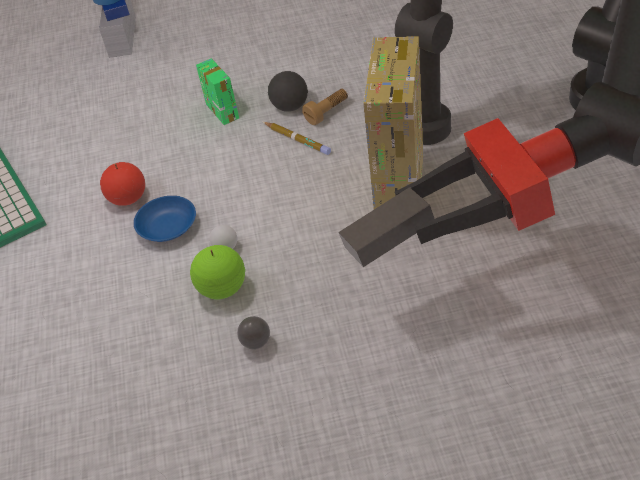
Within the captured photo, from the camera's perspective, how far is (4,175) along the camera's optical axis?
1425mm

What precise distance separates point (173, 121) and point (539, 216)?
0.701m

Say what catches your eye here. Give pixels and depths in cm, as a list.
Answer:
- ball [223,236]: 124.6 cm
- marker [299,138]: 141.4 cm

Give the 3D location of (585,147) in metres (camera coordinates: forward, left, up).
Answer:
(1.064, -0.321, 0.112)

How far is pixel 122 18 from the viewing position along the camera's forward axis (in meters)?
1.620

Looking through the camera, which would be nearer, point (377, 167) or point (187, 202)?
point (377, 167)

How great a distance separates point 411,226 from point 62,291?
1.704ft

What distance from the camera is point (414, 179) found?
1.207 m

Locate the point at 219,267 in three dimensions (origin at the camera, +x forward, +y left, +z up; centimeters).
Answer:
(116.8, 13.3, -3.6)

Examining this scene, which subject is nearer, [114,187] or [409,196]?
[409,196]

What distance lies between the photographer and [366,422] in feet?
3.463

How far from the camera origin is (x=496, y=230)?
1244 mm

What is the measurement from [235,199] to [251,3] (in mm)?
553

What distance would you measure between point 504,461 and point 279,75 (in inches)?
29.06

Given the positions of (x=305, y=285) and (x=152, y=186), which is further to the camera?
(x=152, y=186)

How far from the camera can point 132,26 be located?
1.695m

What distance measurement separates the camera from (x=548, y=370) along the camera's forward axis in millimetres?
1076

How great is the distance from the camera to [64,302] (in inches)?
48.95
